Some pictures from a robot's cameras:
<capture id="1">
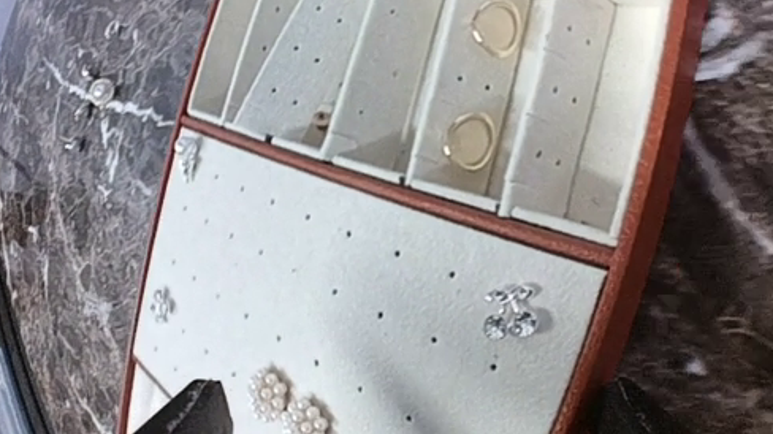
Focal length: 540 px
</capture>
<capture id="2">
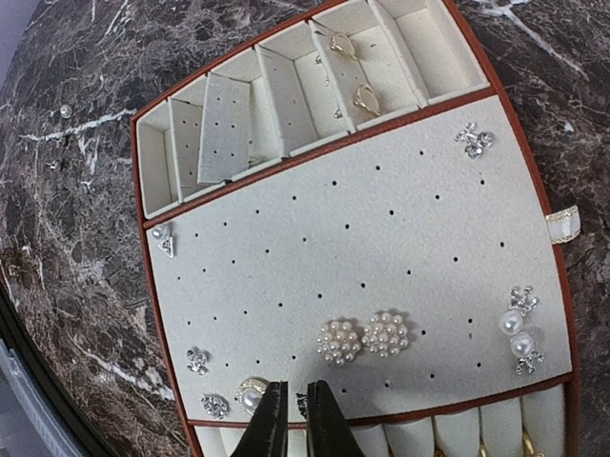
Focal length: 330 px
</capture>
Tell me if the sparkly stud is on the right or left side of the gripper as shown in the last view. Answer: right
